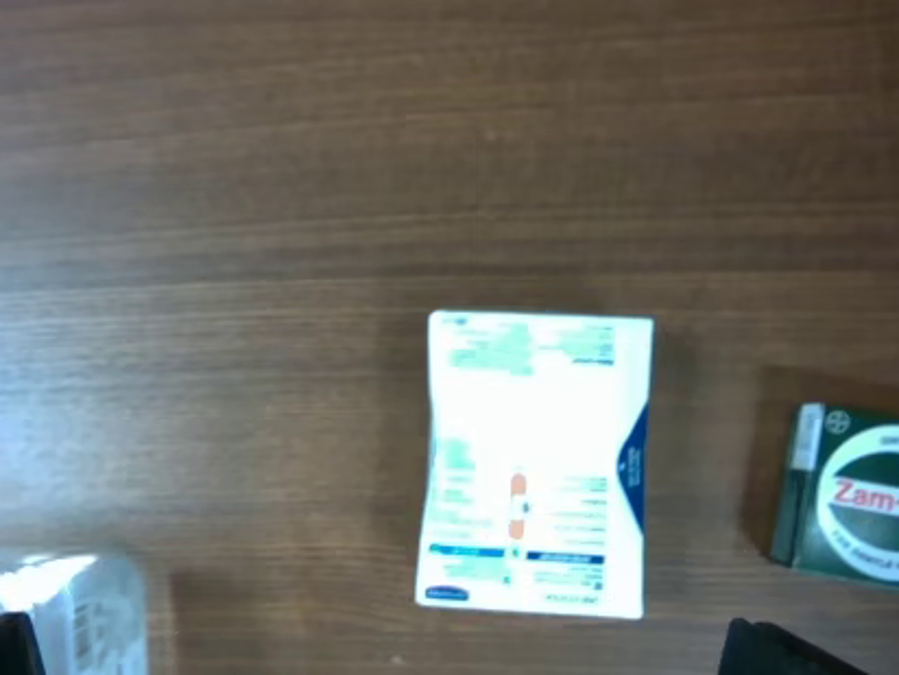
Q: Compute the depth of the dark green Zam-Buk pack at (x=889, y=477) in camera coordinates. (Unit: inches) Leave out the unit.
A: 10.0
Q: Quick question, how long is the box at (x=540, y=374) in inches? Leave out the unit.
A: 4.2
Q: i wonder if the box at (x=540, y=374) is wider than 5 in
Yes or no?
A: No
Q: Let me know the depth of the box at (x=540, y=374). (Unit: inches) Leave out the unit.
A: 10.0
